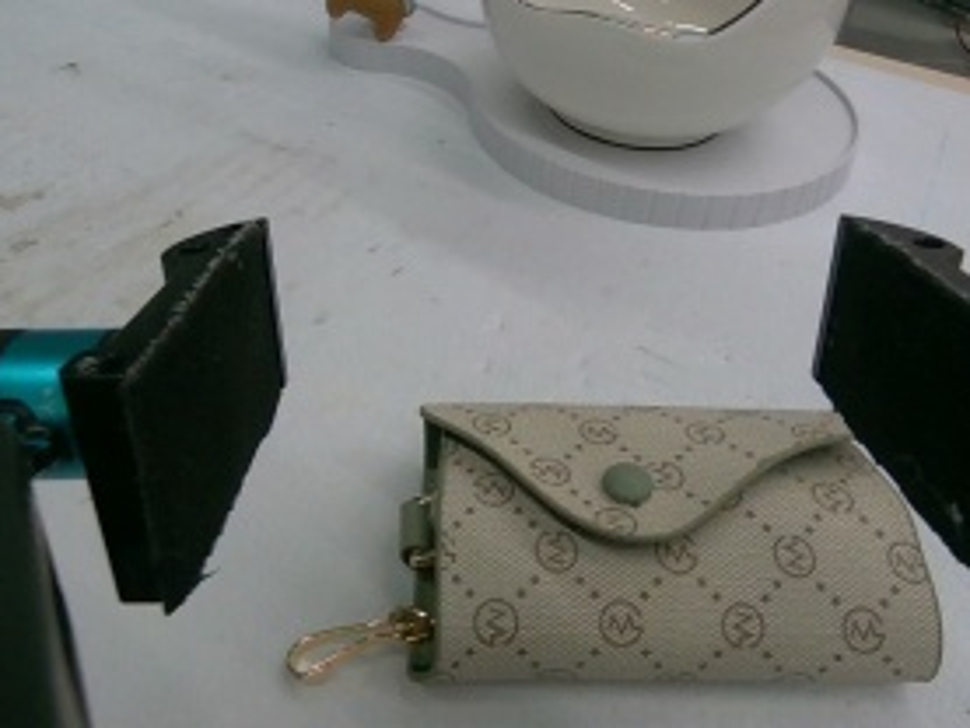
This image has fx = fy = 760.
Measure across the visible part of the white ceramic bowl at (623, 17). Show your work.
Real size: about 12.2 cm
Edges: (488, 17), (842, 17)
Apparent size = 842 - 488 = 354 px
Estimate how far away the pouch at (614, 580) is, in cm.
16.0
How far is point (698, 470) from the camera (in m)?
0.161
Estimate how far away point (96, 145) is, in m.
0.308
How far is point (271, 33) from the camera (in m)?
0.401
